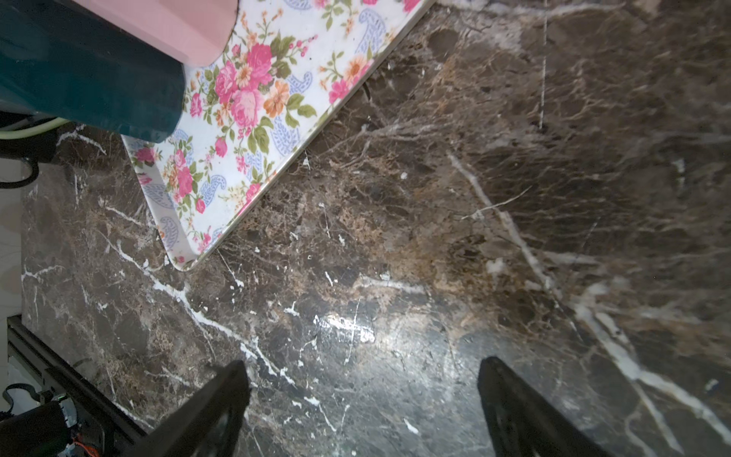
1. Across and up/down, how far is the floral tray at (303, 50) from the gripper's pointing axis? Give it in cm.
4.1 left and 11.0 up
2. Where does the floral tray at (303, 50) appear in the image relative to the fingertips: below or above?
above
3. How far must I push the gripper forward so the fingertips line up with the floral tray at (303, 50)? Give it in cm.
14.8
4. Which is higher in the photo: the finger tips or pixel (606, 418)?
the finger tips
